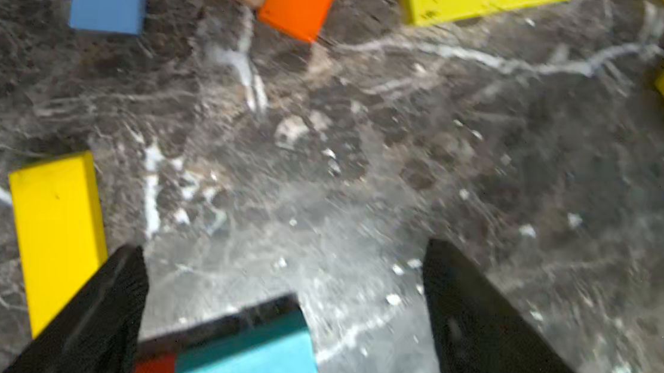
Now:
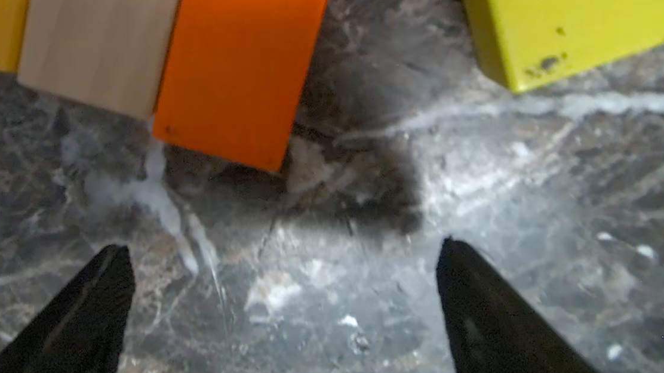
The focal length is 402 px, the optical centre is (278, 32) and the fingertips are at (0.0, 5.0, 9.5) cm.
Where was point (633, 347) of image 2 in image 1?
[473, 192]
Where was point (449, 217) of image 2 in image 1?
[385, 99]
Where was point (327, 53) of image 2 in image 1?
[336, 3]
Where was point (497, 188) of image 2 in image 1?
[408, 87]
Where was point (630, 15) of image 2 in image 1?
[462, 0]
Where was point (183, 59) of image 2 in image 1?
out of view
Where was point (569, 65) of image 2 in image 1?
[439, 17]
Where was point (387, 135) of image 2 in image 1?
[359, 49]
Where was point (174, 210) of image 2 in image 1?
[248, 71]
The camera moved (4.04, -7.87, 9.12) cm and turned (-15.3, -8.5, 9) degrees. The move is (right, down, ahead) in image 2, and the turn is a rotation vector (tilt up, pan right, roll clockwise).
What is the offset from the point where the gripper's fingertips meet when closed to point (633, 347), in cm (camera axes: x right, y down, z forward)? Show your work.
Match in image 1: (473, 192)
Lens distortion: small
With the camera's turn undone = (473, 192) rotated by (15.3, 8.5, -9) degrees = (554, 49)
Shift in y = 49 - 347 = -298 px
Pixels from centre = 49 - 32 = 17 px
Depth = (focal length × move down - pixels from centre × move ahead) / shift = (402 × (-7.87) - 17 × 9.12) / (-298) = (-3163.74 - 155.04) / (-298) = -3318.78 / (-298) = 11.1 cm
Right of the camera ≈ 9.8 cm
Down from the camera ≈ 8.2 cm
Offset = (right, down, depth) - fingertips = (9.8, 8.2, 11.1) - (0.0, 5.0, 9.5) = (9.8, 3.2, 1.6) cm
If I closed now, would that point be between the fingertips? no
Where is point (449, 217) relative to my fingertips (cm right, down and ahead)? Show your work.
Match in image 1: (385, 99)
Lens distortion: small
With the camera's turn undone = (385, 99) rotated by (15.3, 8.5, -9) degrees = (453, -32)
Shift in y = -32 - 217 = -249 px
Pixels from centre = -32 - 32 = -64 px
Depth = (focal length × move down - pixels from centre × move ahead) / shift = (402 × (-7.87) - (-64) × 9.12) / (-249) = (-3163.74 - (-583.68)) / (-249) = -2580.06 / (-249) = 10.4 cm
Right of the camera ≈ 4.4 cm
Down from the camera ≈ 4.5 cm
Offset = (right, down, depth) - fingertips = (4.4, 4.5, 10.4) - (0.0, 5.0, 9.5) = (4.4, -0.5, 0.9) cm
If I closed now, would that point be between the fingertips? maybe
